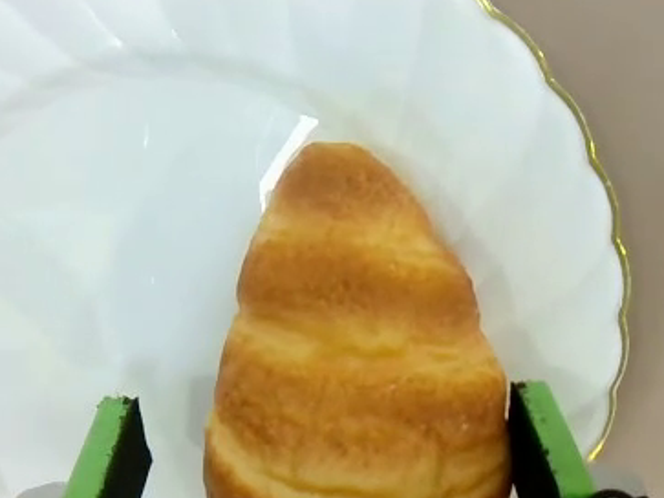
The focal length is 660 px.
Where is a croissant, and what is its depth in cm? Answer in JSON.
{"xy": [353, 396], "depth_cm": 11.3}
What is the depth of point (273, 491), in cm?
10.7
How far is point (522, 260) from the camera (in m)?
0.141
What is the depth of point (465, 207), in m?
0.141
